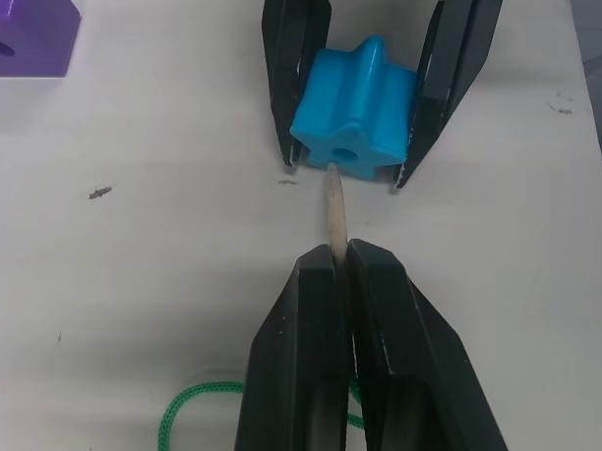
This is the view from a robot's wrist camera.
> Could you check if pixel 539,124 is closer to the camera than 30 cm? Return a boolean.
True
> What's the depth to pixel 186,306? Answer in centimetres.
11.6
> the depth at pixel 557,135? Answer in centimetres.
12.8
